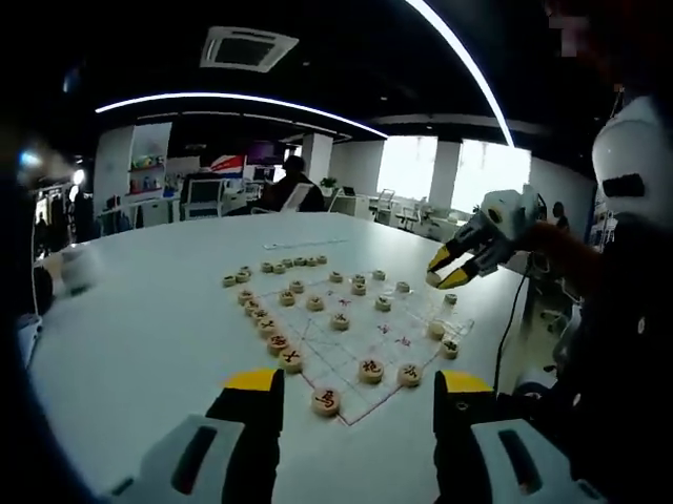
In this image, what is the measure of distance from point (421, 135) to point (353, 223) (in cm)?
472.6

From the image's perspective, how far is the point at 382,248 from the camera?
70.7 centimetres

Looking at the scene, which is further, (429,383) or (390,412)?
(429,383)

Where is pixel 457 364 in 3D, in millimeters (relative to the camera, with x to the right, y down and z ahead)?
(133, 119, 243)

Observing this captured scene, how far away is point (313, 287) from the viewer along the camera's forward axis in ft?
1.299

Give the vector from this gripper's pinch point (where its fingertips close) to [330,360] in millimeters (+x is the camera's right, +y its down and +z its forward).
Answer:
(-23, 49, 109)

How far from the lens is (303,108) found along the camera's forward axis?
3.427 meters

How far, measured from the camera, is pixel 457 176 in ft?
13.312

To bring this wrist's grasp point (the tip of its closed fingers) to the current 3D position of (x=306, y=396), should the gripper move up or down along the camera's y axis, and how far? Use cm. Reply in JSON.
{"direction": "down", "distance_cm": 6.7}

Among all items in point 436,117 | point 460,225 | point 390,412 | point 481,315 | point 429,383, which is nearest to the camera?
point 390,412

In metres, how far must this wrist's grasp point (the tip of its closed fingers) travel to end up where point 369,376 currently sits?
0.100

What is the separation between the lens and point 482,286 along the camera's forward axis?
517 millimetres

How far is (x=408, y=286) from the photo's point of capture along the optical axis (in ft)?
1.413

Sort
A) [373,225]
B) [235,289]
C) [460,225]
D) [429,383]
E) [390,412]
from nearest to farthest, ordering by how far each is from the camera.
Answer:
1. [390,412]
2. [429,383]
3. [235,289]
4. [373,225]
5. [460,225]

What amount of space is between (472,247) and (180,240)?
77.2 cm

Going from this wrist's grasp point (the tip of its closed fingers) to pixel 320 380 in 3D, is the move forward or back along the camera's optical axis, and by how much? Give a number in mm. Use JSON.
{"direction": "forward", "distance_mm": 79}

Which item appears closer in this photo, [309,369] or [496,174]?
[309,369]

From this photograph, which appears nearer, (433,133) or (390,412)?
(390,412)

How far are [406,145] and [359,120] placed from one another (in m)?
1.339

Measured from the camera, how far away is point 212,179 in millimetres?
2061

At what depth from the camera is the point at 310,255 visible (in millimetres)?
548

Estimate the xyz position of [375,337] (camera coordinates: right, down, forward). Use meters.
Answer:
(0.029, 0.088, 0.284)

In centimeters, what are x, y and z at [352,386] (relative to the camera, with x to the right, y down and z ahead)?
(-0.1, 11.6, 20.1)

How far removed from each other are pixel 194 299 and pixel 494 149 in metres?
5.086

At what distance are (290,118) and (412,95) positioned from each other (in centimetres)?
301.1

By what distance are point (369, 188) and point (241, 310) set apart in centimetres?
581.5

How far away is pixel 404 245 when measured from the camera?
79.8 centimetres
